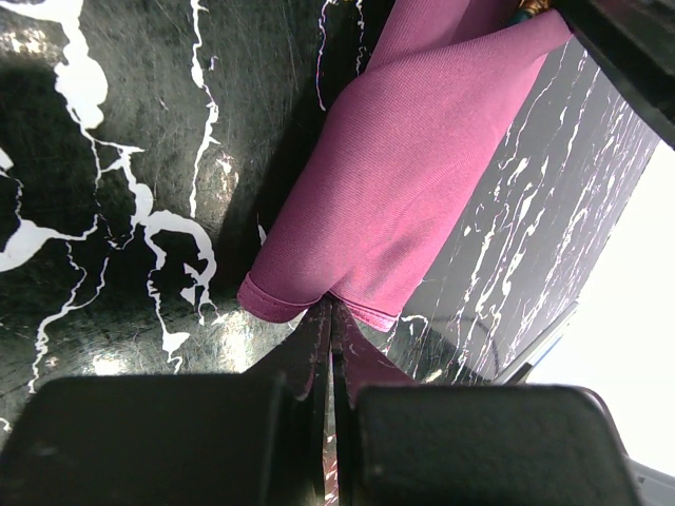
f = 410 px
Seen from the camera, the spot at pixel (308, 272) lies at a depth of 4.8in.
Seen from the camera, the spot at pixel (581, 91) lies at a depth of 10.2in.
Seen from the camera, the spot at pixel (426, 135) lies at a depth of 4.9in.
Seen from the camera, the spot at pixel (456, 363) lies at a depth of 13.5in.
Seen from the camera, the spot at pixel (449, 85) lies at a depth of 4.7in.
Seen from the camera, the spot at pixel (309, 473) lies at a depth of 2.4in.
